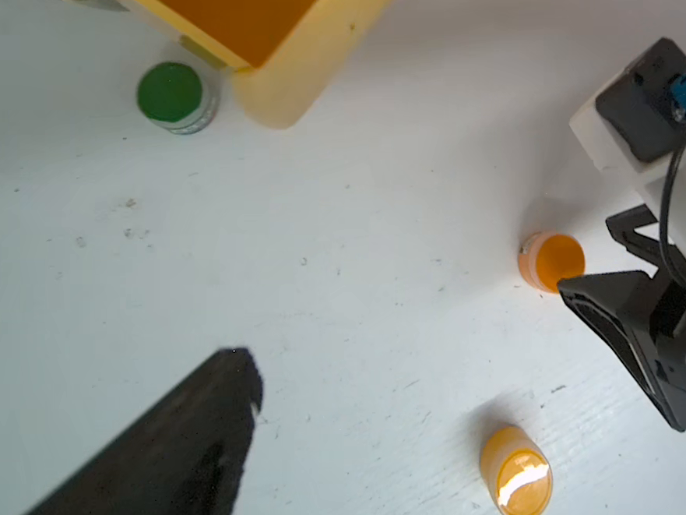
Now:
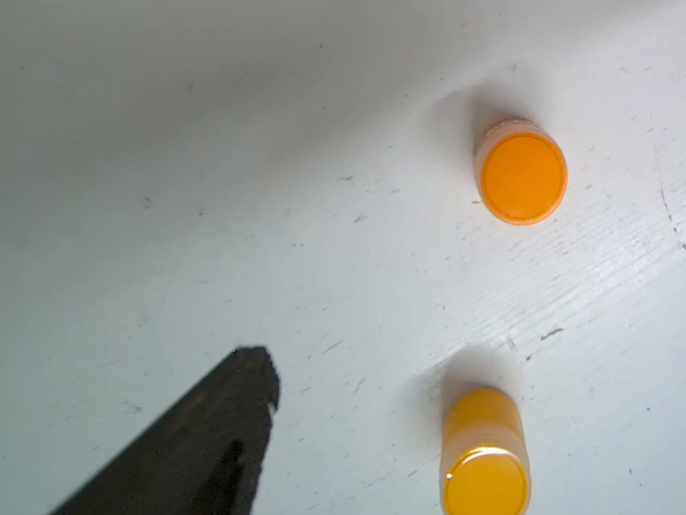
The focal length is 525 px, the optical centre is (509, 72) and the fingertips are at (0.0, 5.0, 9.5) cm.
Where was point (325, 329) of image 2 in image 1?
[408, 369]
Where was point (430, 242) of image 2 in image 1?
[485, 311]
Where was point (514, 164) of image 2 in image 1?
[556, 254]
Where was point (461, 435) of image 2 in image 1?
[495, 459]
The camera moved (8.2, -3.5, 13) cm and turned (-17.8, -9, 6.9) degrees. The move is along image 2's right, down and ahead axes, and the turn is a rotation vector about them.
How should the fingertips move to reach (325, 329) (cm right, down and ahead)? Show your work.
In image 1: (408, 369)
Lens distortion: small
With the camera's turn undone = (408, 369) rotated by (17.8, 9, -6.9) degrees = (521, 182)
Parallax in x = 521 - 325 = 196 px
Pixels from centre = 521 - 509 = 12 px
Depth = (focal length × move right - pixels from centre × move ahead) / parallax = (525 × 8.2 - 12 × 13) / 196 = (4305 - 156) / 196 = 4149 / 196 = 21.2 cm
Right of the camera ≈ -7.4 cm
Down from the camera ≈ 9.7 cm
Offset = (right, down, depth) - fingertips = (-7.4, 9.7, 21.2) - (0.0, 5.0, 9.5) = (-7.4, 4.7, 11.7) cm
Between the fingers? no
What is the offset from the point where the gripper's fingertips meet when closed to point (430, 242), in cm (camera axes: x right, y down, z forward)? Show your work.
In image 1: (485, 311)
Lens distortion: small
With the camera's turn undone = (485, 311) rotated by (17.8, 9, -6.9) degrees = (584, 131)
Parallax in x = 584 - 430 = 154 px
Pixels from centre = 584 - 509 = 75 px
Depth = (focal length × move right - pixels from centre × move ahead) / parallax = (525 × 8.2 - 75 × 13) / 154 = (4305 - 975) / 154 = 3330 / 154 = 21.6 cm
Right of the camera ≈ -3.3 cm
Down from the camera ≈ 6.6 cm
Offset = (right, down, depth) - fingertips = (-3.3, 6.6, 21.6) - (0.0, 5.0, 9.5) = (-3.3, 1.6, 12.1) cm
Between the fingers? no
